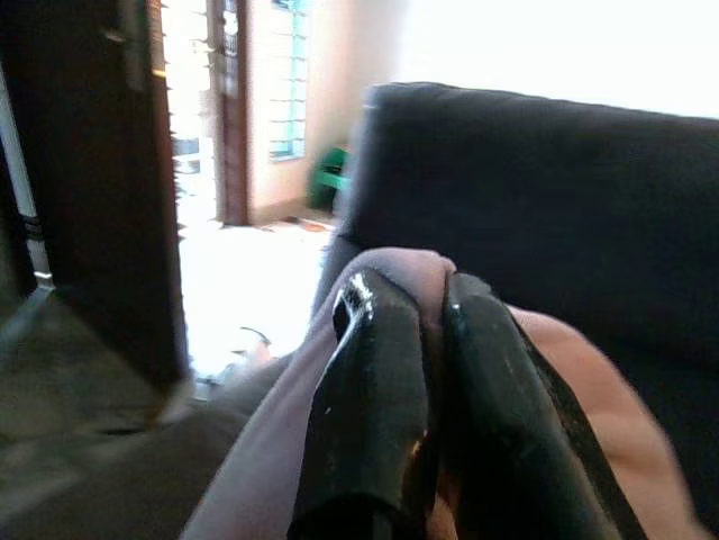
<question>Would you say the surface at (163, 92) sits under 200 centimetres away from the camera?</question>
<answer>Yes</answer>
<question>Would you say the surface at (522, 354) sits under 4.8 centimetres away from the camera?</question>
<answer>No</answer>
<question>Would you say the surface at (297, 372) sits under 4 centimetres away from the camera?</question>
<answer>No</answer>
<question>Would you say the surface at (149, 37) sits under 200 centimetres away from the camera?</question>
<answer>Yes</answer>
